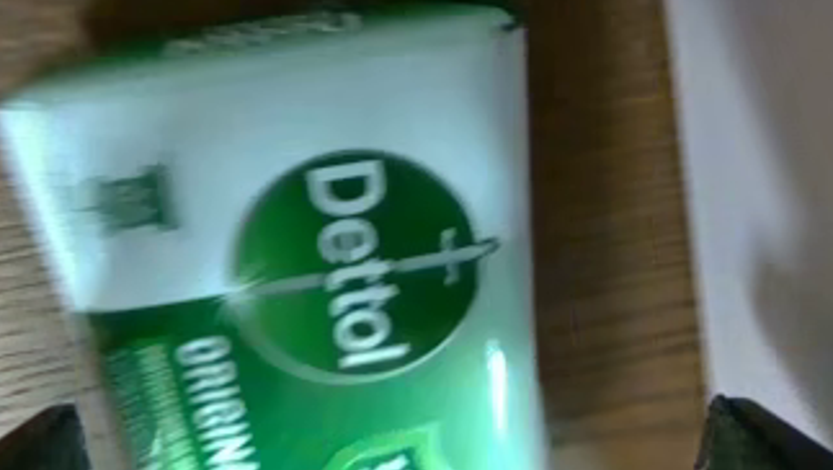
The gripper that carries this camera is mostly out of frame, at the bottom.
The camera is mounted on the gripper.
In the photo, does the green packet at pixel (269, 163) appear to the left of the hand?
(A) No
(B) Yes
(B) Yes
How far into the scene is the green packet, counting from the camera?
(A) 9 cm
(B) 5 cm
(A) 9 cm
